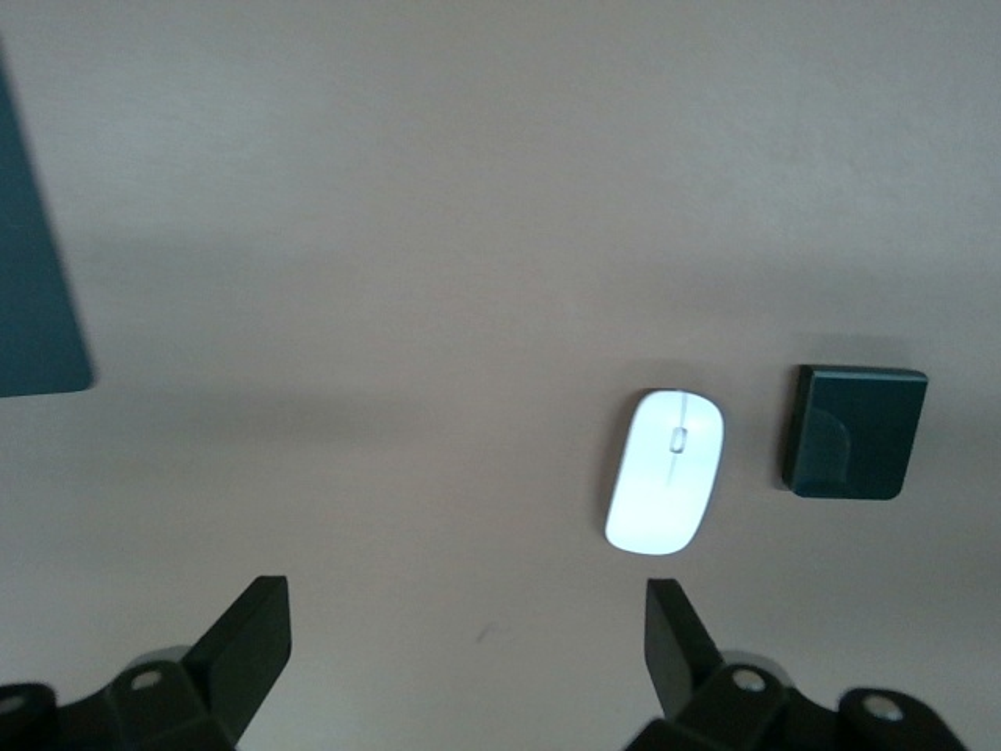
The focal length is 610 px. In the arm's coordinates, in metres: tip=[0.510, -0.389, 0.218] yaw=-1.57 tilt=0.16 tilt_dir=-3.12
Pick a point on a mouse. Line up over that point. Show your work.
Mouse: pixel (665, 481)
Where the gripper would land: (487, 395)
Gap right in the picture ≈ 0.106 m
Gap up in the picture ≈ -0.048 m
Picture right, in the arm's axes = (cos(yaw), sin(yaw)) = (cos(-1.57), sin(-1.57)) = (0.001, -1.000)
Picture up, in the arm's axes = (-sin(yaw), cos(yaw)) = (1.000, 0.001)
Move = gap right × picture right + gap up × picture up = 0.106 × (0.001, -1.000) + (-0.048) × (1.000, 0.001) = (-0.048, -0.106) m
New position = tip + move = (0.510, -0.389) + (-0.048, -0.106) = (0.462, -0.495) m
Distance to move = √((-0.048)² + (-0.106)²) = 0.116 m
Lined up before moving (within 0.02 m)? 0.116 ≥ 0.02, so no
